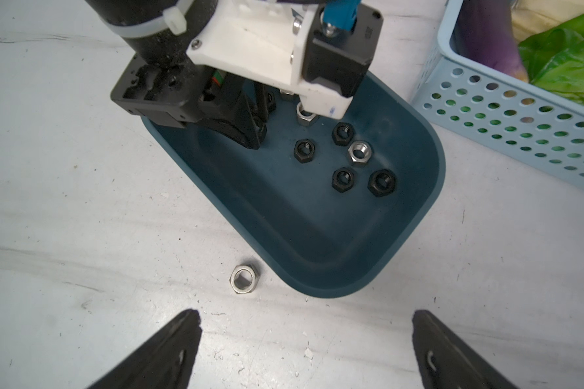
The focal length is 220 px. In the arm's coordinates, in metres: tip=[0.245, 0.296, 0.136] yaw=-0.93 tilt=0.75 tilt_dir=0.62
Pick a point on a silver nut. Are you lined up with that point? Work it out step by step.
Silver nut: pixel (245, 278)
Where the gripper would land if lowered straight down: (305, 291)
Offset right in the picture ~ -0.057 m
Offset up in the picture ~ 0.012 m
Picture right, in the arm's axes = (cos(yaw), sin(yaw)) = (cos(-0.93), sin(-0.93)) = (0.598, -0.802)
Picture up, in the arm's axes = (-sin(yaw), cos(yaw)) = (0.802, 0.598)
Move = offset right * picture right + offset up * picture up = -0.057 * (0.598, -0.802) + 0.012 * (0.802, 0.598) = (-0.024, 0.053) m
New position = tip + move = (0.245, 0.296) + (-0.024, 0.053) = (0.221, 0.349) m
Distance to move = sqrt((-0.024)**2 + 0.053**2) = 0.058 m
Lined up (within 0.02 m)? 0.058 >= 0.02, so no
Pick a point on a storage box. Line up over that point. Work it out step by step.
Storage box: pixel (354, 242)
Where the gripper would land if lowered straight down: (305, 291)
Offset right in the picture ~ 0.050 m
Offset up in the picture ~ 0.044 m
Picture right, in the arm's axes = (cos(yaw), sin(yaw)) = (cos(-0.93), sin(-0.93)) = (0.598, -0.802)
Picture up, in the arm's axes = (-sin(yaw), cos(yaw)) = (0.802, 0.598)
Move = offset right * picture right + offset up * picture up = 0.050 * (0.598, -0.802) + 0.044 * (0.802, 0.598) = (0.065, -0.014) m
New position = tip + move = (0.245, 0.296) + (0.065, -0.014) = (0.310, 0.282) m
Distance to move = sqrt(0.065**2 + (-0.014)**2) = 0.066 m
Already lined up (within 0.02 m)? 0.066 >= 0.02, so no
